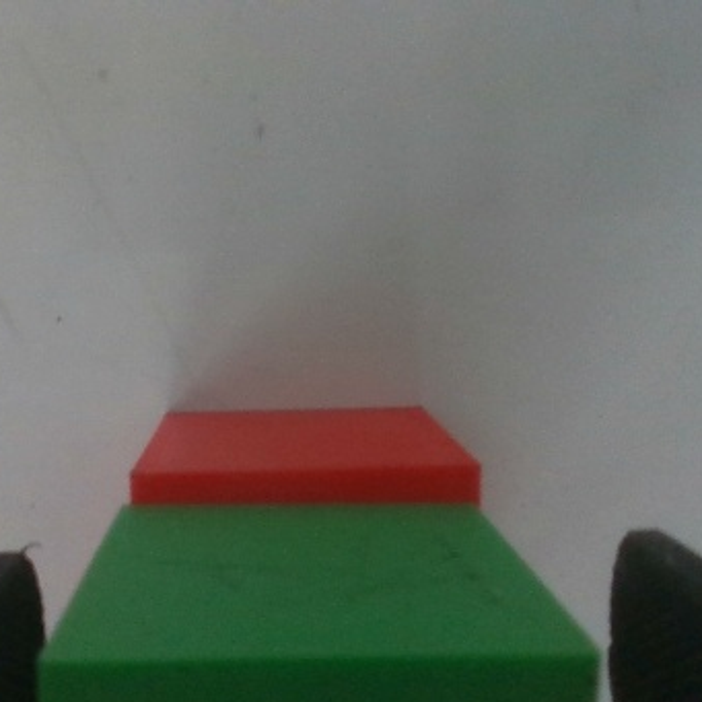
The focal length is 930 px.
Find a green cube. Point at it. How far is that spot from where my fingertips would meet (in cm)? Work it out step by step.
Where the fingertips would meet: pixel (338, 599), depth ≈ 11.9 cm
Green cube: pixel (268, 624), depth ≈ 9.6 cm
Forward = object depth - fingertip depth = 9.6 - 11.9 = -2.3 cm
Right of the fingertips ≈ -0.8 cm
Down from the fingertips ≈ -0.3 cm
Straight-line distance = √(forward² + right² + down²) = √((-2.3)² + (-0.8)² + (-0.3)²) = 2.5 cm
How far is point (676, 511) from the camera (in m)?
0.186
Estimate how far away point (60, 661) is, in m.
0.087
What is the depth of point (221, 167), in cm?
17.5
